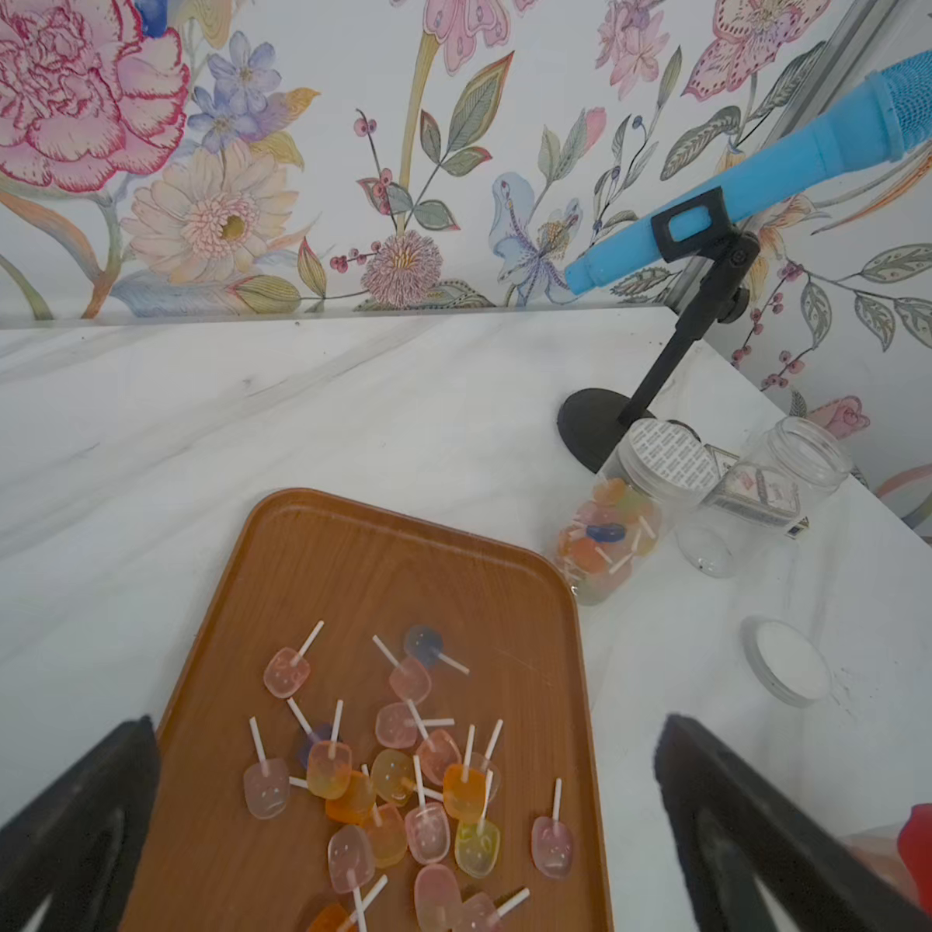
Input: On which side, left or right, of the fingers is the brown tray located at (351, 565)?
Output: left
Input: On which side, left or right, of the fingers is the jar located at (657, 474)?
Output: right
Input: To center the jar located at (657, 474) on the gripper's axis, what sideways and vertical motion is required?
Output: 135 millimeters right, 49 millimeters down
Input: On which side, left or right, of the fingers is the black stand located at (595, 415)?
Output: right
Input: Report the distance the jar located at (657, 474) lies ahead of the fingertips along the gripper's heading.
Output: 186 millimeters
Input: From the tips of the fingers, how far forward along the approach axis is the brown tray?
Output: 206 millimeters
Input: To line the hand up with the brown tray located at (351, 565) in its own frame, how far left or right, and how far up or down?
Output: 37 millimeters left, 121 millimeters down
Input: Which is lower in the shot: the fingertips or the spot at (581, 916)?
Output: the spot at (581, 916)
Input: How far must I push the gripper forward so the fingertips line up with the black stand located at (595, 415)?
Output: 383 millimeters
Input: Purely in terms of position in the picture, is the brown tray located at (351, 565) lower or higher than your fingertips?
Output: higher
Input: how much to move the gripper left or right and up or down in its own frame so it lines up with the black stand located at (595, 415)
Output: 172 millimeters right, 100 millimeters down
